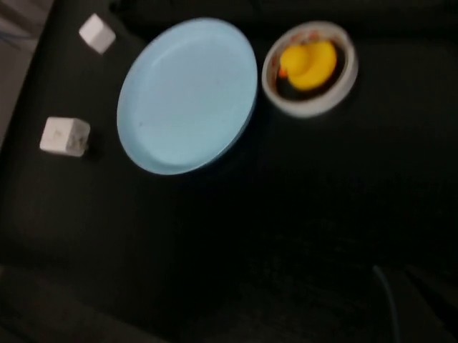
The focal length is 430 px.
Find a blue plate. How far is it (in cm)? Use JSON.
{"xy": [188, 96], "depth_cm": 50.4}
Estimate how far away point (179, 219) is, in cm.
46.8
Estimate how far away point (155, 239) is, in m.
0.48
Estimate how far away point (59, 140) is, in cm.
55.1
